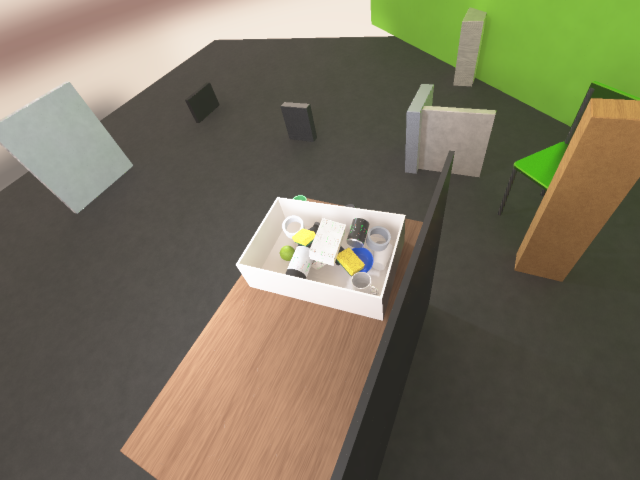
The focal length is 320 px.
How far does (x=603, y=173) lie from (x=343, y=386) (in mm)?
1434

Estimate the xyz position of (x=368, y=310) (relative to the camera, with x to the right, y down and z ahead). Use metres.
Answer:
(0.181, 0.264, 1.206)

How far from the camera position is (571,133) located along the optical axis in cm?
202.9

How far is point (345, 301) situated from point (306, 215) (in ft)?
1.669

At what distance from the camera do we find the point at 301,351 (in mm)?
1210

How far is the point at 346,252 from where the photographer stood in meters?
1.323

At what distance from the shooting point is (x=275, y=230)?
1.555 m

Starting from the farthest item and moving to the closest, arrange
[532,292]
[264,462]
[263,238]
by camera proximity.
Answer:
1. [532,292]
2. [263,238]
3. [264,462]

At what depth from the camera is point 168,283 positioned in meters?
2.535

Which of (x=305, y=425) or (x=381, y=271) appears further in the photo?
(x=381, y=271)

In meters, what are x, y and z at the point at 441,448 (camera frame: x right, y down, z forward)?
(0.590, 1.012, 1.567)

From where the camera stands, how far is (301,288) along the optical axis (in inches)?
49.81

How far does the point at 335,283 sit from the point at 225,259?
1.473 metres

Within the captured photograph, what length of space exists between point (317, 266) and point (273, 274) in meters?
0.221

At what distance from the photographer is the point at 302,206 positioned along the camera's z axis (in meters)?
1.507

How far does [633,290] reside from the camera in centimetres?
188.0

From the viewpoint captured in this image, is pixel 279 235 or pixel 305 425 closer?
pixel 305 425
